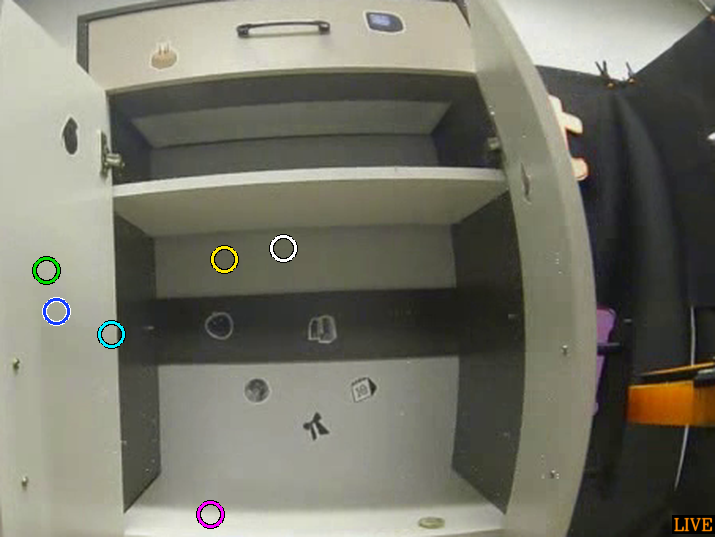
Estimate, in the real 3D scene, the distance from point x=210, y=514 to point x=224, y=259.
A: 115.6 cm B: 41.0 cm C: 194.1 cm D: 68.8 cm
B
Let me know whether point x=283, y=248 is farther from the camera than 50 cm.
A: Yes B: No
A
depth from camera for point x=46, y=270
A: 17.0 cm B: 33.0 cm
B
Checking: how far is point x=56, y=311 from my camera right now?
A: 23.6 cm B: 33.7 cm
B
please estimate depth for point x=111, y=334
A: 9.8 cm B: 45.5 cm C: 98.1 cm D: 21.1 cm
B
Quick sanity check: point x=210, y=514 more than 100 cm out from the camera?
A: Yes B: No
B
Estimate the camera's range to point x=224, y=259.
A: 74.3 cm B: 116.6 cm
A
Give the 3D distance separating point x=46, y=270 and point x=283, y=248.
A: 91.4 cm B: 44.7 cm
B
